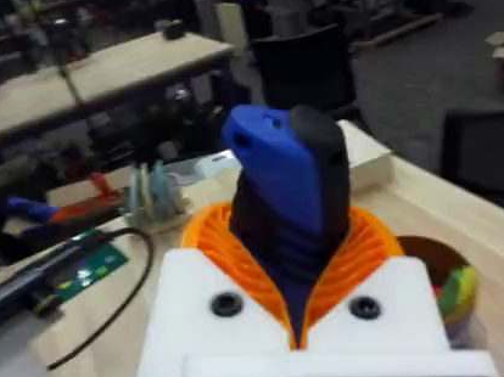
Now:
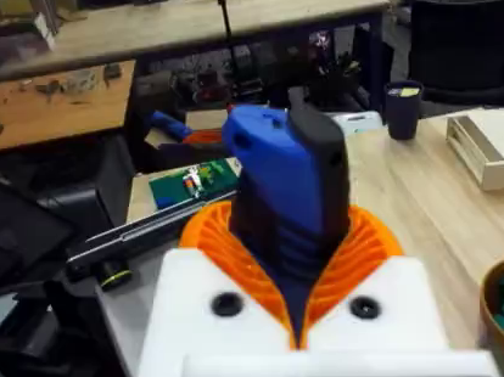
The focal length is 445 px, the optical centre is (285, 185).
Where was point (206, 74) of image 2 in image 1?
[69, 150]
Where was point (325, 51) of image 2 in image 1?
[186, 103]
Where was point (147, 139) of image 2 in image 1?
[6, 229]
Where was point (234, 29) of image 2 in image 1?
[85, 99]
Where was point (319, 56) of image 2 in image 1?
[181, 109]
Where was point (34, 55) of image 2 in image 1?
out of view
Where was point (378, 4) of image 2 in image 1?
[222, 50]
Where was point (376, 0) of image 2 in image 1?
[221, 47]
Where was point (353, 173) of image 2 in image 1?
hidden
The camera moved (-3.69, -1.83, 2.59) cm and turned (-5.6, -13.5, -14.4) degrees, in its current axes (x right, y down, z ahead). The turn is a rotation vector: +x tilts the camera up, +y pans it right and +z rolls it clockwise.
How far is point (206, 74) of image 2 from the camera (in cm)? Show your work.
Match in image 1: (69, 150)
Lens distortion: small
Without the rotation = (69, 150) rotated by (5.6, 13.5, 14.4) degrees = (203, 73)
Parallax in x = 203 - 206 = -3 px, too small to triangulate
Depth by eye ~ 322.3 cm
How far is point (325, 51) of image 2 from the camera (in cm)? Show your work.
Match in image 1: (186, 103)
Lens distortion: small
Without the rotation = (186, 103) rotated by (5.6, 13.5, 14.4) degrees = (319, 50)
Parallax in x = 319 - 325 = -6 px, too small to triangulate
Depth by eye ~ 322.0 cm
